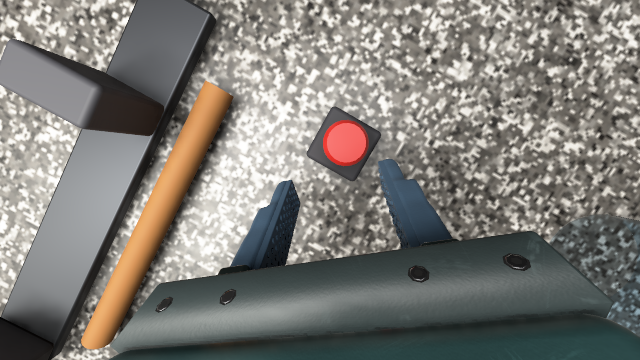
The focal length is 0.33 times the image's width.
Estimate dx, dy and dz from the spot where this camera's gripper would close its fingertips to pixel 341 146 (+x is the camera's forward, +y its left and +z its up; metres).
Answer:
(0.025, -0.005, 0.028)

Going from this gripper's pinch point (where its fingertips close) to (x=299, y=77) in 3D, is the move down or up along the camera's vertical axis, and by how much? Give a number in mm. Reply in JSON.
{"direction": "up", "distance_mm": 92}

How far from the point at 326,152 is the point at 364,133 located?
1.28 inches

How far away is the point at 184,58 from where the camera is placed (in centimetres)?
19.1

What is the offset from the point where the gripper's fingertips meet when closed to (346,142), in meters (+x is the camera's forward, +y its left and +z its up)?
(0.024, -0.009, 0.031)

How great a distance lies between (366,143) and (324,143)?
0.106 ft

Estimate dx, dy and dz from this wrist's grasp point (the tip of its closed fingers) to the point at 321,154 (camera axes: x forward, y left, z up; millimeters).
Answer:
(47, 10, 24)

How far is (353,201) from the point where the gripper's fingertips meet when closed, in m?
0.067

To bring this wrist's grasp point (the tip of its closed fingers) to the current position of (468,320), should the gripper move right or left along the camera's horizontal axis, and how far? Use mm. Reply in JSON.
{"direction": "right", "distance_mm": 18}

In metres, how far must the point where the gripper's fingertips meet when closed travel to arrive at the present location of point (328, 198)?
0.063

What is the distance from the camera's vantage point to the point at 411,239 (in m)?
0.081

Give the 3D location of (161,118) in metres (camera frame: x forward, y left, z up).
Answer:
(0.197, 0.135, 0.052)

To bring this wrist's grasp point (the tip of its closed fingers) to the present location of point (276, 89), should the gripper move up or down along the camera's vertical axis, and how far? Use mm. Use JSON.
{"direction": "up", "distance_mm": 82}

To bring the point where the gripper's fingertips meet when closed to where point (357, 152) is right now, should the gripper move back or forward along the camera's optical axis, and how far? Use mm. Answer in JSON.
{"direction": "forward", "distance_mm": 25}

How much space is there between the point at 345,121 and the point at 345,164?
0.033 meters

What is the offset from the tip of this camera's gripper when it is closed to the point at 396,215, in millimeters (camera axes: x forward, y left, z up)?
(-54, -21, -13)

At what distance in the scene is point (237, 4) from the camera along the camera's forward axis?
0.646 ft

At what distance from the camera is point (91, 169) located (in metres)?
0.202

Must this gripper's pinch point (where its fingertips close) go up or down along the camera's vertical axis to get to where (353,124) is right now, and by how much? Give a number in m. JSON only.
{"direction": "up", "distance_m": 0.044}

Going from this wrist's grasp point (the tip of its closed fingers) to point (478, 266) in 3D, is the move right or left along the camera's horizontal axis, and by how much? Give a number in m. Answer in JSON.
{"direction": "right", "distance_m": 0.025}
